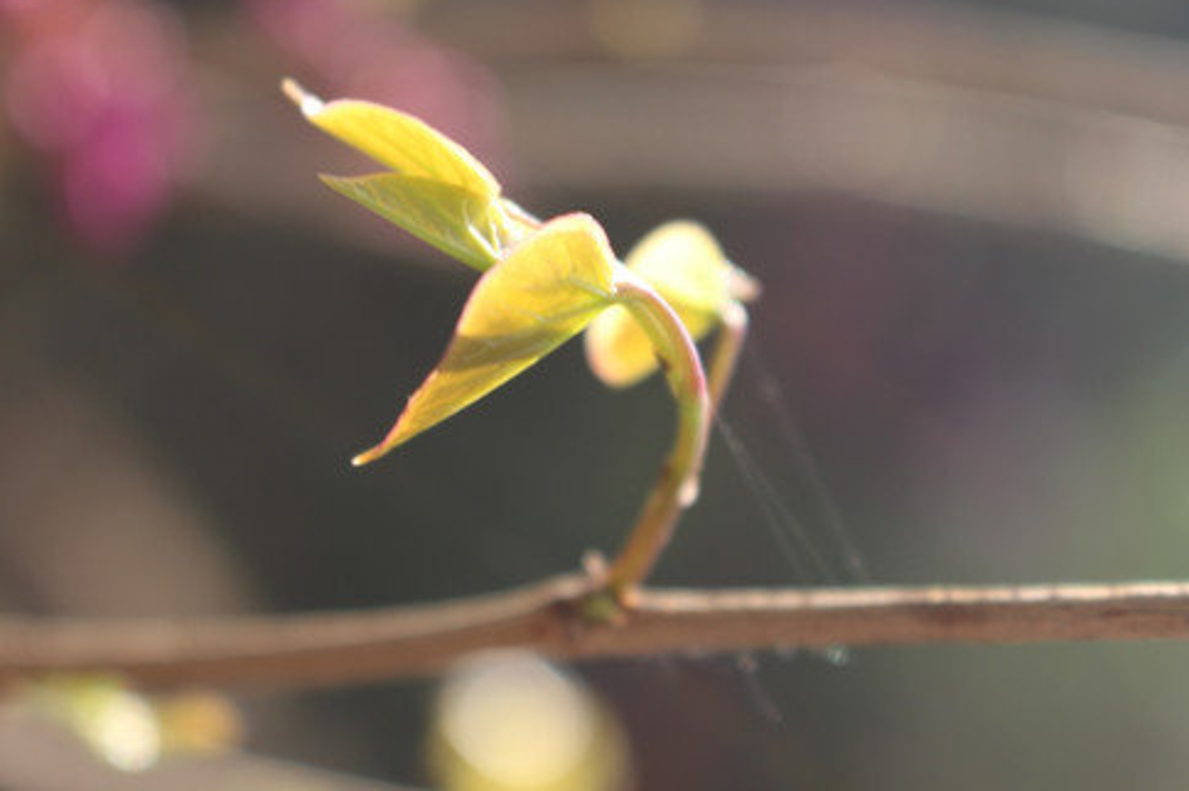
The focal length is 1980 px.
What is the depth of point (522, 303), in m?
0.134
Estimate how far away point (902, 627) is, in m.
0.153
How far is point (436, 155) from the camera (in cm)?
13.7
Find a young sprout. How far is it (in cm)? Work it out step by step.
Location: (549, 300)
Endpoints: (288, 79), (706, 433)
Apparent span = √((706 - 288)² + (433 - 79)²) = 548 px
Actual span ≈ 3.8 cm
Depth = focal length · actual span / apparent span = 1980 · 3.8 / 548 = 13.7 cm
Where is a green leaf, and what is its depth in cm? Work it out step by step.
Location: (514, 320)
Endpoints: (354, 463), (603, 232)
Apparent span = √((603 - 354)² + (463 - 232)²) = 340 px
Actual span ≈ 2.3 cm
Depth = focal length · actual span / apparent span = 1980 · 2.3 / 340 = 13.4 cm
